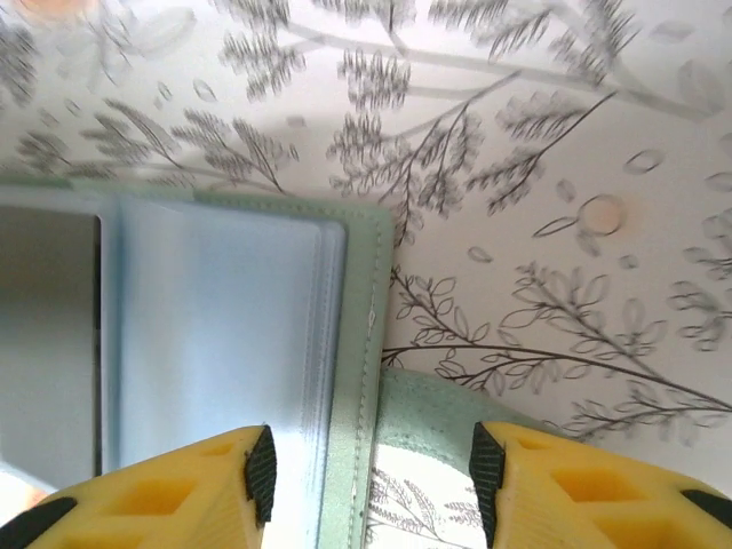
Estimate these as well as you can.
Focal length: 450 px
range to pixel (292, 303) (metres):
0.12
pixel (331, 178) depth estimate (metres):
0.12
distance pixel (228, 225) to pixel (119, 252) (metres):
0.04
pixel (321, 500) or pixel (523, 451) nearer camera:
pixel (523, 451)
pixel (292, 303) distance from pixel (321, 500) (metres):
0.06
